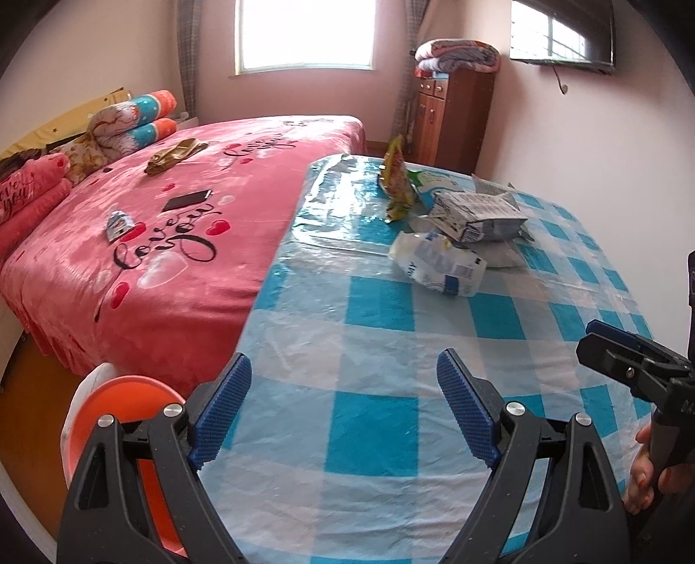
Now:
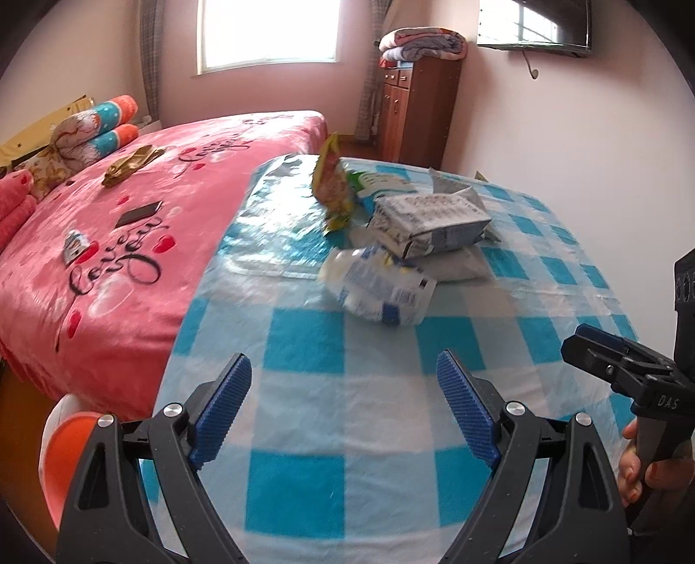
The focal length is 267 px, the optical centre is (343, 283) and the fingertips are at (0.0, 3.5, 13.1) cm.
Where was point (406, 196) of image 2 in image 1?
[459, 193]
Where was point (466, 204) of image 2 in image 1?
[507, 205]
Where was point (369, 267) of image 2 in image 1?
[433, 247]
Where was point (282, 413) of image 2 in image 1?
[363, 360]
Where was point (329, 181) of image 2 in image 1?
[396, 176]
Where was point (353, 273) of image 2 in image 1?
[420, 250]
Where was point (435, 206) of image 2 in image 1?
[483, 203]
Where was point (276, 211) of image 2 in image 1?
[340, 200]
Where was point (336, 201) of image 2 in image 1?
[401, 193]
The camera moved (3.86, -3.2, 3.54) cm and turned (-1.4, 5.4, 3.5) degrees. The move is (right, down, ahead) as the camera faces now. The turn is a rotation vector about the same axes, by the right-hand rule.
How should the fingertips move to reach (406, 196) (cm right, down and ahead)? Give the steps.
In image 1: (459, 193)
Lens distortion: too large to triangulate
Depth by eye ≈ 23.9 cm
Right of the camera ≈ 6.0 cm
Down from the camera ≈ -8.3 cm
Offset = (right, down, depth) − fingertips = (6.0, -8.3, 23.9) − (0.0, 3.5, 13.1) = (6.0, -11.8, 10.8) cm
Would the fingertips close on that exact spot? no
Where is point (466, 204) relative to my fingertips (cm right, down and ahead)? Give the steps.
In image 1: (507, 205)
Lens distortion: too large to triangulate
Depth by eye ≈ 26.4 cm
Right of the camera ≈ 13.6 cm
Down from the camera ≈ -8.7 cm
Offset = (right, down, depth) − fingertips = (13.6, -8.7, 26.4) − (0.0, 3.5, 13.1) = (13.6, -12.2, 13.3) cm
Would the fingertips close on that exact spot? no
